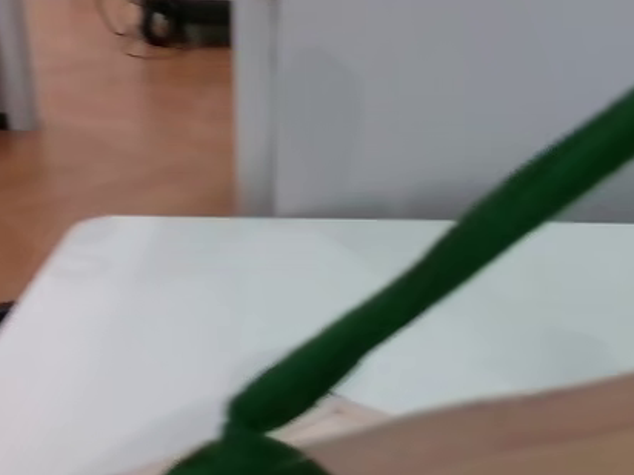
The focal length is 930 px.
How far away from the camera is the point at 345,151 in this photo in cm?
75.2

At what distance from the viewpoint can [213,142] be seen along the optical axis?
263.6 centimetres

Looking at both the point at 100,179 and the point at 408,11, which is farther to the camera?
the point at 100,179

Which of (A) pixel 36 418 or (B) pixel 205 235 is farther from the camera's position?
(B) pixel 205 235

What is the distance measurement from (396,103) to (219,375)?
305 mm

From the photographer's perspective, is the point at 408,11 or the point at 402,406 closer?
the point at 402,406

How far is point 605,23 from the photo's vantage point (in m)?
0.739

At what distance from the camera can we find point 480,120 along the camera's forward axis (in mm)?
758

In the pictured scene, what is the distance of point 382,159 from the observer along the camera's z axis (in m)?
0.760

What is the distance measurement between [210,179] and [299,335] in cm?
186.7

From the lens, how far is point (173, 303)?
1.992 ft

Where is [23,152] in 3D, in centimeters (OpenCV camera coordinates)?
(-77.7, -22.5, 257.5)

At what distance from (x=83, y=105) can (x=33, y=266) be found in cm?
101.5

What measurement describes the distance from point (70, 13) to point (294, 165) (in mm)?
3395

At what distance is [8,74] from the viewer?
8.597ft

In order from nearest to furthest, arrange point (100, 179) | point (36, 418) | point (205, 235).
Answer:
point (36, 418)
point (205, 235)
point (100, 179)

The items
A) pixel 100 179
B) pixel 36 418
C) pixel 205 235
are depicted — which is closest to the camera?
pixel 36 418

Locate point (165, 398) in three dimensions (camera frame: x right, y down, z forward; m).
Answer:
(-0.082, 0.088, 0.513)

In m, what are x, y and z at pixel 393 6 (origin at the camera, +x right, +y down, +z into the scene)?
(0.058, -0.175, 0.709)

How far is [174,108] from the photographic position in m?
2.883

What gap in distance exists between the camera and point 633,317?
1.941 ft

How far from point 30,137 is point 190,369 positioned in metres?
2.274

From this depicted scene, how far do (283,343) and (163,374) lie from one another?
7.4 centimetres
